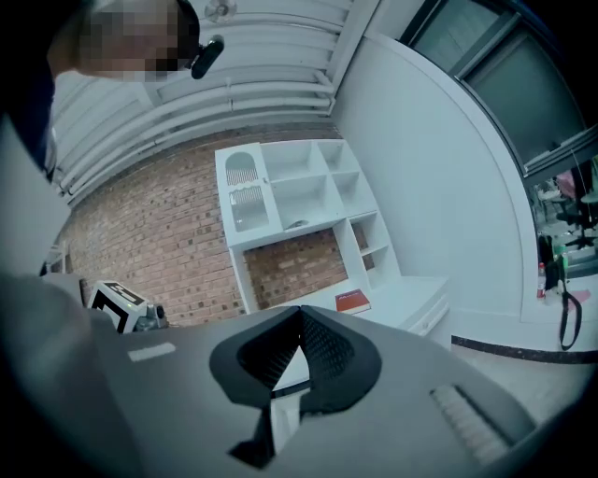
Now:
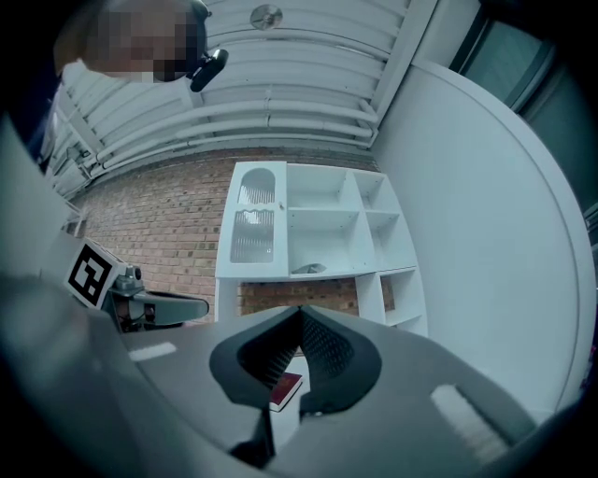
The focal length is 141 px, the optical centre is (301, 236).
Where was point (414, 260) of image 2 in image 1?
[375, 205]
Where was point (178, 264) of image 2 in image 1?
[182, 254]
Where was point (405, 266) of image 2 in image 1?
[369, 210]
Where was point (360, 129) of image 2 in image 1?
[318, 100]
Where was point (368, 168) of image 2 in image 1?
[330, 135]
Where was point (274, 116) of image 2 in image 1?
[236, 99]
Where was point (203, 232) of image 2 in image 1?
[196, 220]
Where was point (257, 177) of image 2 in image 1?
[238, 161]
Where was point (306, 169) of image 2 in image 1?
[277, 146]
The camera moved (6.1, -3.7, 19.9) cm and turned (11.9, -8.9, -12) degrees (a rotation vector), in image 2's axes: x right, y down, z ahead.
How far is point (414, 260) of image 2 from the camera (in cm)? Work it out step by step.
Match in image 1: (375, 205)
Lens distortion: too large to triangulate
Estimated depth ≈ 65.2 cm
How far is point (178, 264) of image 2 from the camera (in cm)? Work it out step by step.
Match in image 1: (182, 254)
Lens distortion: too large to triangulate
Estimated depth ≈ 78.2 cm
